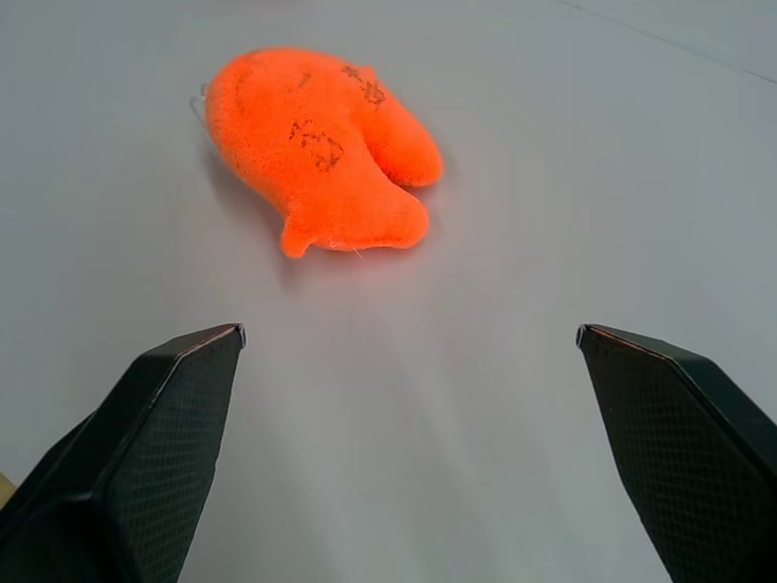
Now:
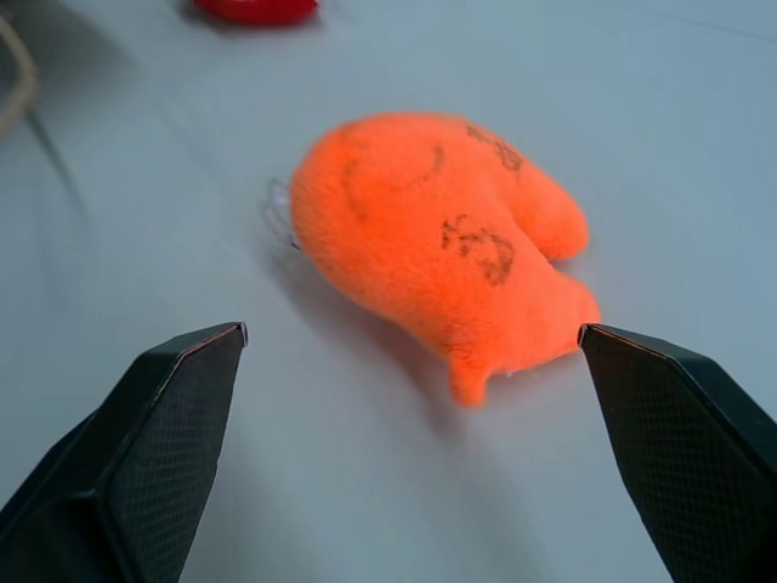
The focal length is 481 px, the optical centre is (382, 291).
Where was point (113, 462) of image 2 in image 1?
on the gripper
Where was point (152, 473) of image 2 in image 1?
on the gripper
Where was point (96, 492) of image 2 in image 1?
on the gripper
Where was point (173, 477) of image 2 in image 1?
on the gripper
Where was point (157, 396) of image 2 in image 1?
on the gripper
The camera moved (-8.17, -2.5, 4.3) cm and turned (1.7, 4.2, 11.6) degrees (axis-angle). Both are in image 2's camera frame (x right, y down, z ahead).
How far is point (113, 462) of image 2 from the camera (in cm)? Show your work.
Same point in image 1: it moves with the camera, so can't triangulate
Depth by eye: about 5.7 cm
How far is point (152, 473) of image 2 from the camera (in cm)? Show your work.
Same point in image 1: it moves with the camera, so can't triangulate
Depth by eye: about 6.3 cm
